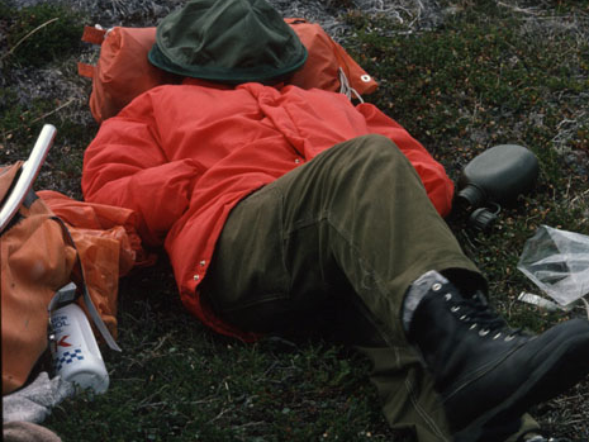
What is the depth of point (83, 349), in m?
3.332
